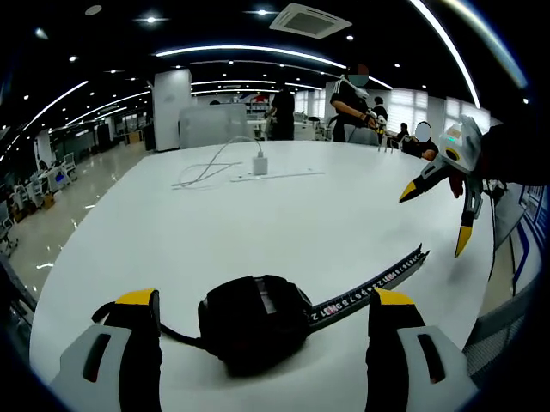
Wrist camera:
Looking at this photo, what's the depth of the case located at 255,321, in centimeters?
Approximately 9.1 centimeters.
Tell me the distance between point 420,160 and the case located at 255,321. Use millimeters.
Around 1735 millimeters.
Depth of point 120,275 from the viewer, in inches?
Its depth is about 7.4 inches.
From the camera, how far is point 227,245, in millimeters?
Somewhere near 268 millimeters.
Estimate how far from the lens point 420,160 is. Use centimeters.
Roughly 113.4 centimeters.
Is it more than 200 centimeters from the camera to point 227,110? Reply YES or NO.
NO.
